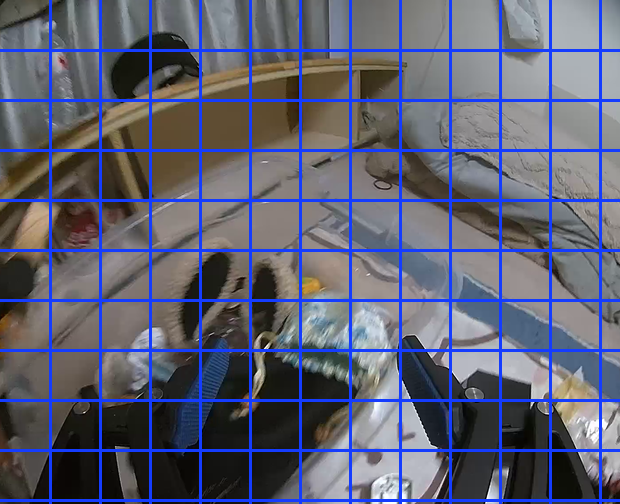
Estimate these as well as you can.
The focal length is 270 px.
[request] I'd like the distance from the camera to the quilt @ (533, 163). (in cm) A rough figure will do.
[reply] 45 centimeters
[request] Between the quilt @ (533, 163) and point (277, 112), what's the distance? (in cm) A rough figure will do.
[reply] 80 centimeters
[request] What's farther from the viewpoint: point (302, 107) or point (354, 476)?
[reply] point (302, 107)
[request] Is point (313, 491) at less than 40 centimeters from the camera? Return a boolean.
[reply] true
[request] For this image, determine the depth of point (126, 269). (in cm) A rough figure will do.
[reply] 23 centimeters
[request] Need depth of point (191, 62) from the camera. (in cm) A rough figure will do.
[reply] 34 centimeters
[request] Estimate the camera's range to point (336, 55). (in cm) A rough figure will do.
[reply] 97 centimeters
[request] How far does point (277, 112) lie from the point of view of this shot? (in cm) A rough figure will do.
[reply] 87 centimeters
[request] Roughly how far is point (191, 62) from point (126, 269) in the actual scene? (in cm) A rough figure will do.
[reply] 35 centimeters
